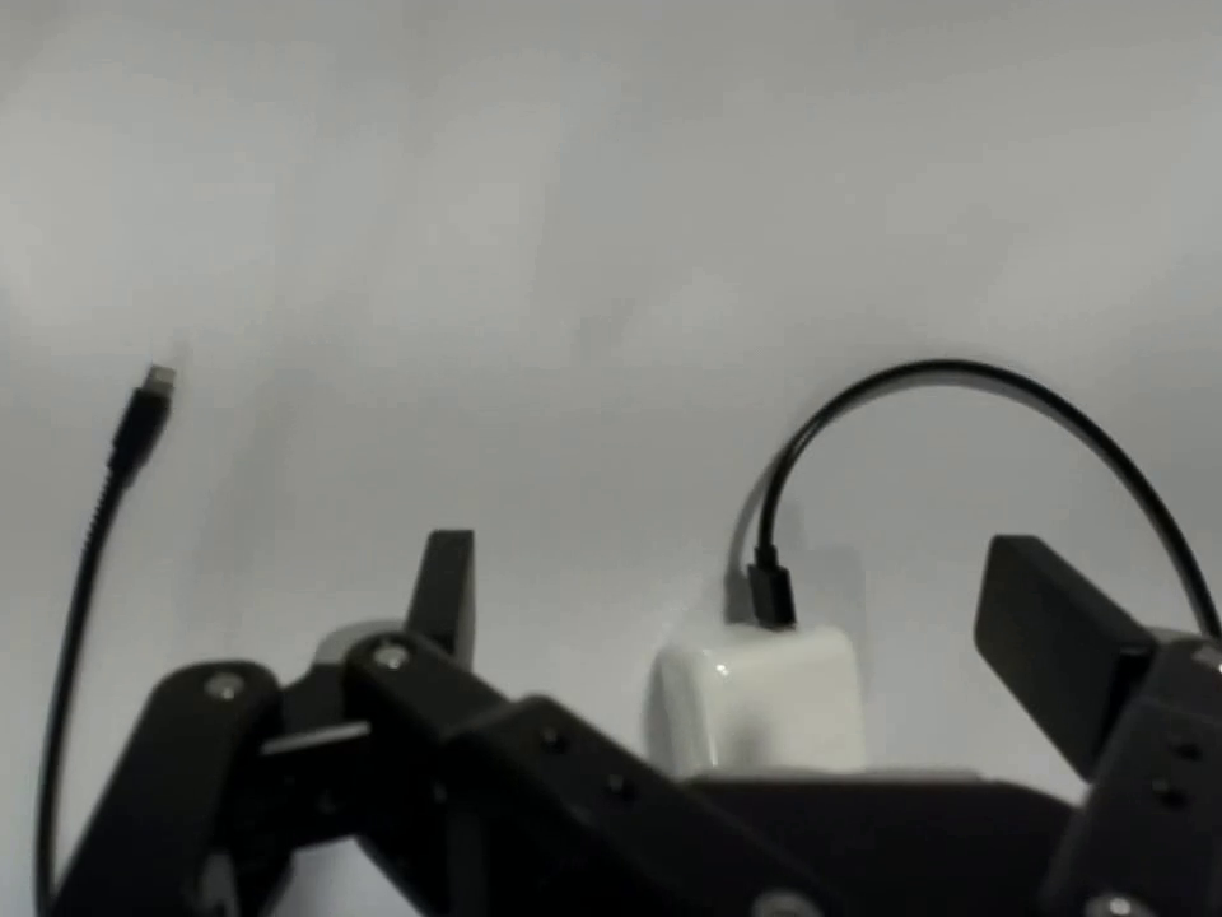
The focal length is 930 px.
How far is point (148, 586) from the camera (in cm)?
22.3
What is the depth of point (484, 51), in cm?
24.0
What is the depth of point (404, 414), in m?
0.237
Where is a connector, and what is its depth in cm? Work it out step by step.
Position in the image: (144, 418)
Edges: (118, 473), (167, 367)
Apparent size = √((167 − 118)² + (473 − 367)²) = 117 px
True size ≈ 2.7 cm
Distance = focal length × true size / apparent size = 930 × 2.7 / 117 = 21.5 cm
